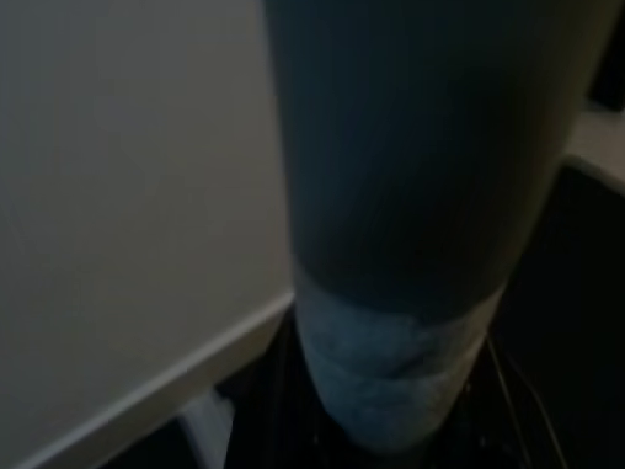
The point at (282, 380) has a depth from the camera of 3in.
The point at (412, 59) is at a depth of 2in.
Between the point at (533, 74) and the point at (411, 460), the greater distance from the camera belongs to the point at (411, 460).
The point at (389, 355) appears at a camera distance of 2in.
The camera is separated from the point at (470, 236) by 2in.
